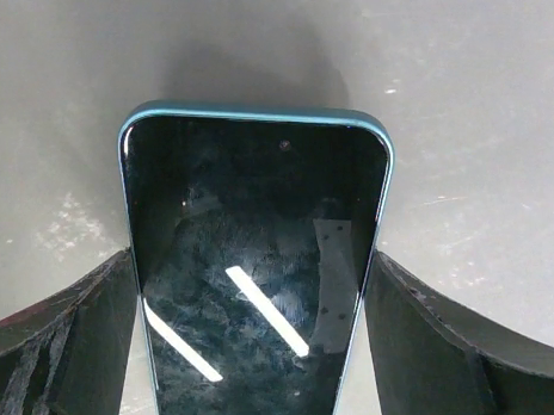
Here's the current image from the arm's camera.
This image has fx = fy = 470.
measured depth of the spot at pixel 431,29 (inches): 5.2
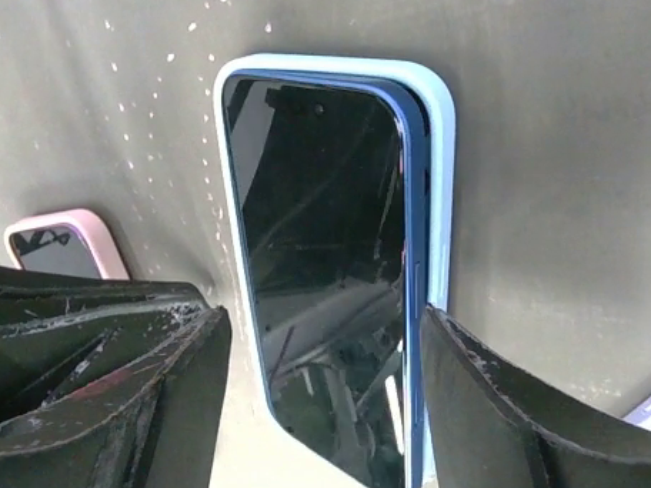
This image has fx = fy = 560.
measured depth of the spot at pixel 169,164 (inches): 8.5
